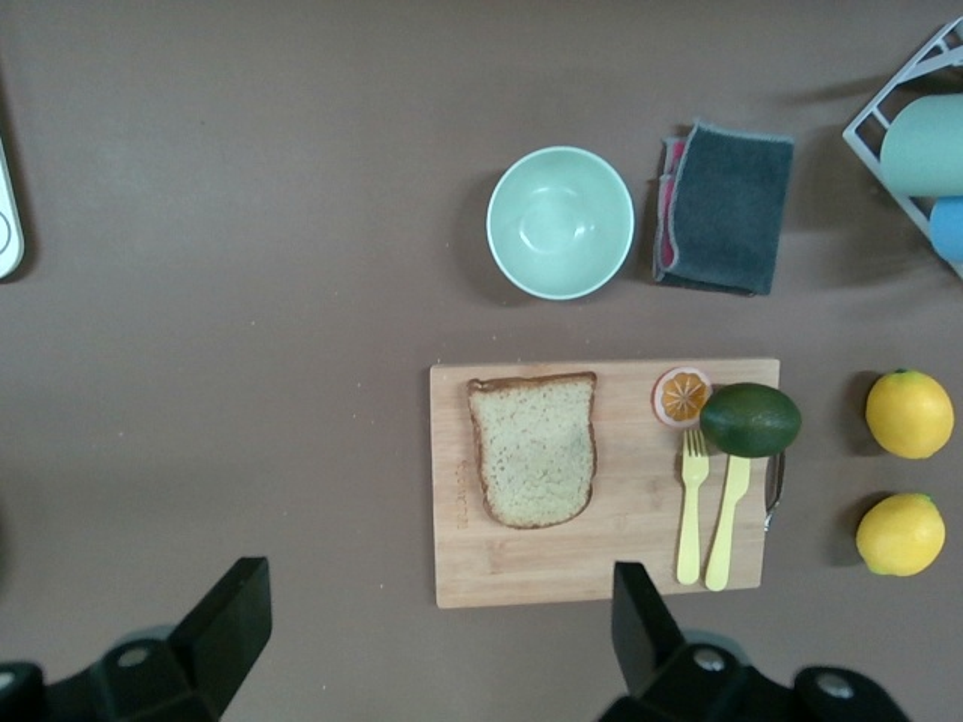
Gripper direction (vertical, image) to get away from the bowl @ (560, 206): down.
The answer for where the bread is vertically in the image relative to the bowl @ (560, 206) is down.
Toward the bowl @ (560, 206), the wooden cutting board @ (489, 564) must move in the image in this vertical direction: up.
